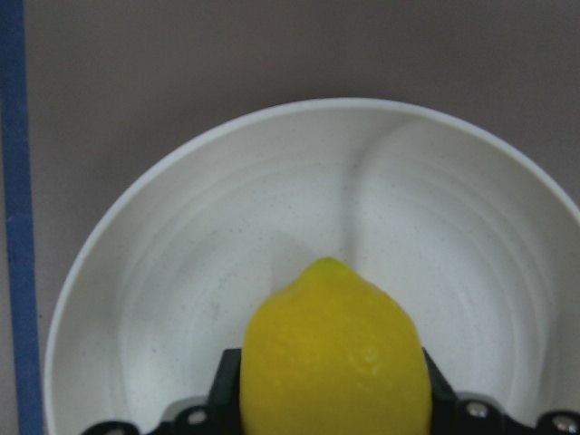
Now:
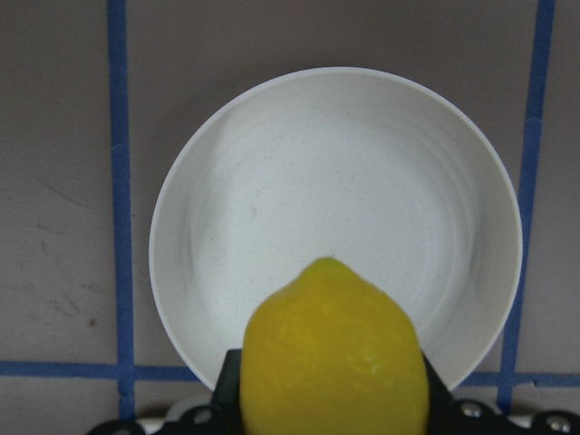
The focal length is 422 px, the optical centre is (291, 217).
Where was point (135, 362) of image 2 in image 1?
out of view
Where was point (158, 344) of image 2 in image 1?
out of view
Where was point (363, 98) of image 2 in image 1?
[378, 142]
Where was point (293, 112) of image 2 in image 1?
[271, 165]
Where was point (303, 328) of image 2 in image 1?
moved
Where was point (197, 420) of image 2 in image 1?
on the gripper
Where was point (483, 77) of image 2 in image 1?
[552, 107]
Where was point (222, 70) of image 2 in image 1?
[167, 103]
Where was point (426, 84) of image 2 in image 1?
[469, 119]
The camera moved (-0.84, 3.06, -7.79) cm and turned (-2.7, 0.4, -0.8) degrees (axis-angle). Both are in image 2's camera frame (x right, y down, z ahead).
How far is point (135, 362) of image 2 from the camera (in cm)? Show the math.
Same point in image 1: out of view, so can't triangulate
Estimated depth: about 25.7 cm
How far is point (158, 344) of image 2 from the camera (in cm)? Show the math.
Same point in image 1: out of view, so can't triangulate
Estimated depth: about 25.5 cm
